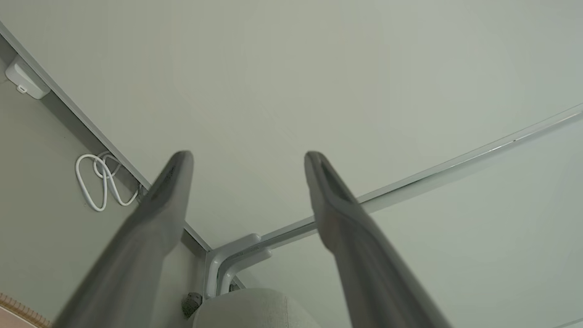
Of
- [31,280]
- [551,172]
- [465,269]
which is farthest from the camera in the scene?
[465,269]

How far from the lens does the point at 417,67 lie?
0.714 m

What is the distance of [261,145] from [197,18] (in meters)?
0.340

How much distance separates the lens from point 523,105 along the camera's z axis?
2.660 feet

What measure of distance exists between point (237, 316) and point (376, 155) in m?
0.530

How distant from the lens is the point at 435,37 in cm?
67.9

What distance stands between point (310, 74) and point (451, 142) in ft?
1.449

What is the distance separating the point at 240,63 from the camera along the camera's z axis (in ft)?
2.143

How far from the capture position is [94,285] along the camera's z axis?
57 millimetres

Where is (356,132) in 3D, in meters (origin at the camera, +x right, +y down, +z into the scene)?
(0.169, -0.082, 0.797)

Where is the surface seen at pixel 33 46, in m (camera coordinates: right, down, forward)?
(-0.559, -0.254, 0.568)

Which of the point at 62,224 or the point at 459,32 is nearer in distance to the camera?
the point at 62,224

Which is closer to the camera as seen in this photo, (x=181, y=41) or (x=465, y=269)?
(x=181, y=41)

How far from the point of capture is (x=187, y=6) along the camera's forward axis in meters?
0.572

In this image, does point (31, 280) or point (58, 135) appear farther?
point (58, 135)

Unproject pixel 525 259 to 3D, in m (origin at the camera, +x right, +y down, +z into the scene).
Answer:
(0.854, 0.349, 1.188)

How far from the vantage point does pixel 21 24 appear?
541mm

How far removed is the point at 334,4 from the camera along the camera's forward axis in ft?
1.999

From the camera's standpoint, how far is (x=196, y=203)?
86.9 cm

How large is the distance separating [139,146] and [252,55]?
376mm

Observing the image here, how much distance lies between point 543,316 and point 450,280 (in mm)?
632

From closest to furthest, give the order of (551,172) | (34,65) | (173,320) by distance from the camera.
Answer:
(34,65)
(173,320)
(551,172)

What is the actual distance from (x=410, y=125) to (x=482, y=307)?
1.006m
